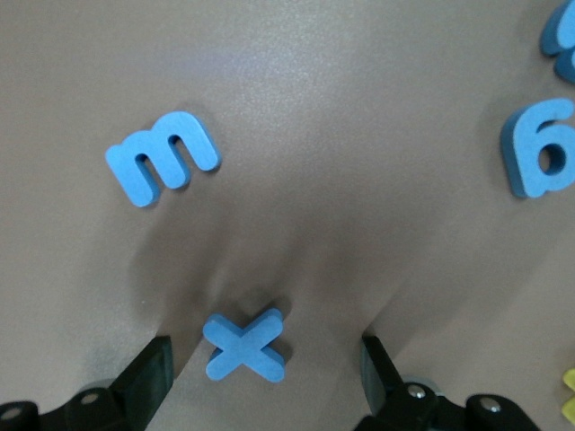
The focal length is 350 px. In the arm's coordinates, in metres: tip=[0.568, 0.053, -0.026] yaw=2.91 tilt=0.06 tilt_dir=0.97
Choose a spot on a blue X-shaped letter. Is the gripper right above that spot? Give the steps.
Blue X-shaped letter: at (240, 346)
Spot straight below the gripper: (266, 343)
Error right in the picture ≈ -0.008 m
Error up in the picture ≈ 0.013 m
Picture right, in the arm's axes = (cos(yaw), sin(yaw)) = (cos(2.91), sin(2.91)) = (-0.973, 0.230)
Picture up, in the arm's axes = (-sin(yaw), cos(yaw)) = (-0.230, -0.973)
Move = error right × picture right + error up × picture up = -0.008 × (-0.973, 0.230) + 0.013 × (-0.230, -0.973) = (0.005, -0.014) m
Target = tip + move = (0.568, 0.053) + (0.005, -0.014) = (0.573, 0.039) m
Length of the move = √(0.005² + (-0.014)²) = 0.015 m
Lined up (within 0.02 m)? 0.015 < 0.02, so yes
